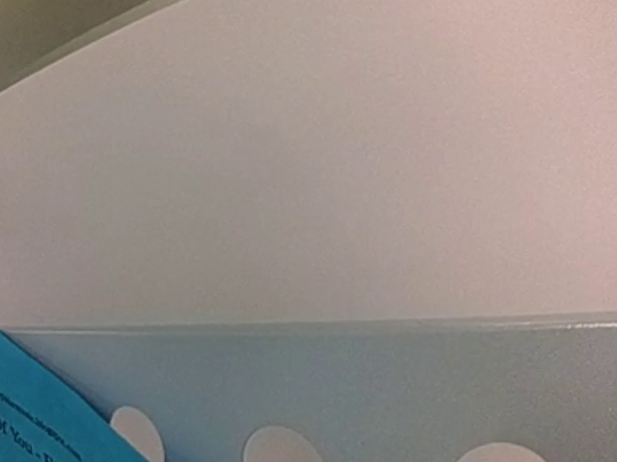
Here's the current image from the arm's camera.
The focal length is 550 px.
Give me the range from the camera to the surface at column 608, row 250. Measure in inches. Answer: 16.6 inches
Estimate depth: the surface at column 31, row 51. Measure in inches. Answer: 26.1 inches
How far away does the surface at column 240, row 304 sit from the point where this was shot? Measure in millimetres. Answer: 563 millimetres
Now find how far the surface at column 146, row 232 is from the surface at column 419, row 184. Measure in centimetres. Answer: 30.1 centimetres
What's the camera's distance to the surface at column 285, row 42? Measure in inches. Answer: 19.5 inches
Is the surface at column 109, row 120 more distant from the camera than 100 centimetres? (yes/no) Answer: no
